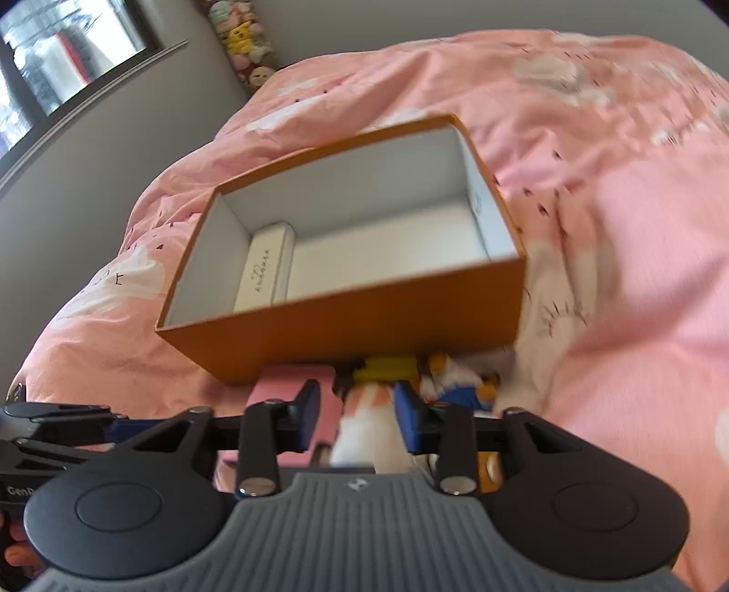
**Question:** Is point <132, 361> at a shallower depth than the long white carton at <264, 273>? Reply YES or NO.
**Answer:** YES

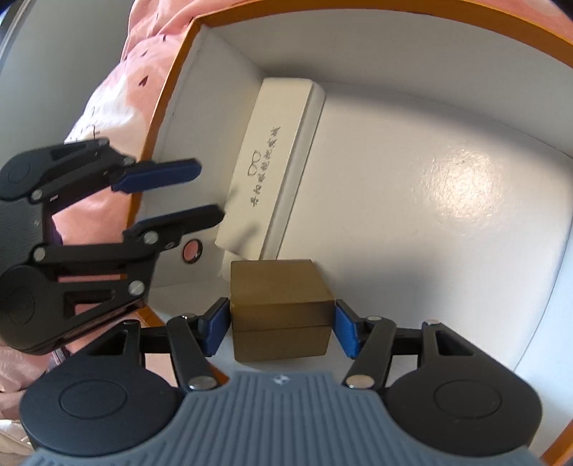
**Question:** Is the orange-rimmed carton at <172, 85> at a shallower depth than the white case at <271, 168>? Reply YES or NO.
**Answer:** YES

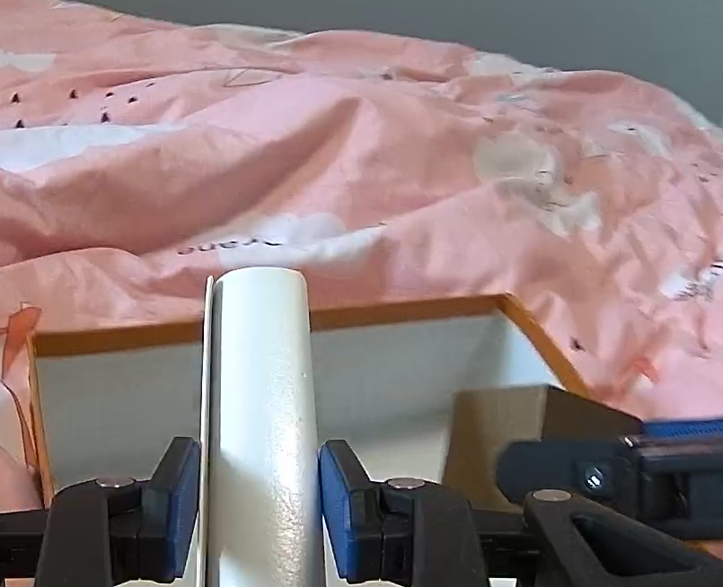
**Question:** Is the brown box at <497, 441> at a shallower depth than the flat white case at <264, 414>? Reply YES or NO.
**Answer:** NO

